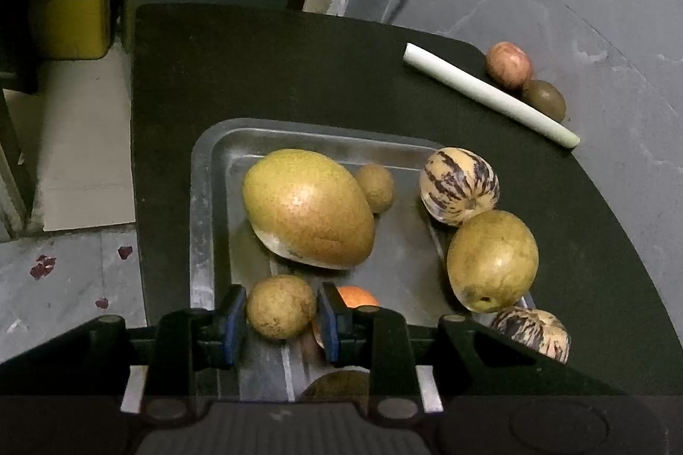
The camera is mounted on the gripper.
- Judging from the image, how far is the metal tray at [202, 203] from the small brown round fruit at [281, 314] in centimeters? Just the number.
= 8.0
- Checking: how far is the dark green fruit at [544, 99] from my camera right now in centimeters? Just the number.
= 38.7
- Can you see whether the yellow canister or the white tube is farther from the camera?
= yellow canister
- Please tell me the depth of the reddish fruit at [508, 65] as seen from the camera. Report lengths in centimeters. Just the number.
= 42.2
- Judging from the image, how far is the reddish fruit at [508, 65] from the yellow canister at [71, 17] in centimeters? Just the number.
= 149.5
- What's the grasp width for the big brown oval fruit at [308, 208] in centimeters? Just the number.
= 6.7
